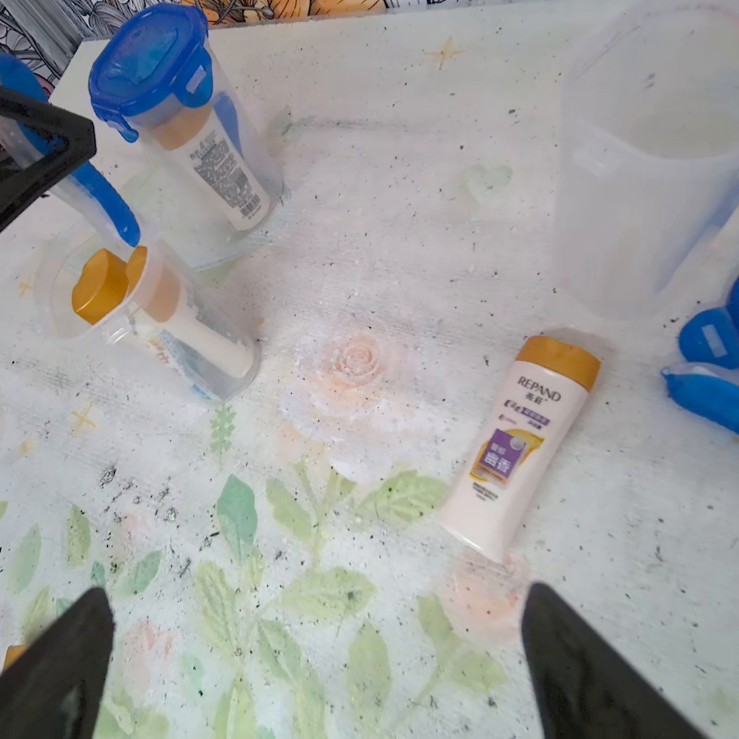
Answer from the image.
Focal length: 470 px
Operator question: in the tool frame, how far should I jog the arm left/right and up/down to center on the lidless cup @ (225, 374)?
left 6.7 cm; down 8.9 cm

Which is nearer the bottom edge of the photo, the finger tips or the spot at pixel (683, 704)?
the spot at pixel (683, 704)

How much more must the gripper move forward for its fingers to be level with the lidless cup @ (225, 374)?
around 23.3 cm

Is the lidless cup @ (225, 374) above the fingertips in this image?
yes

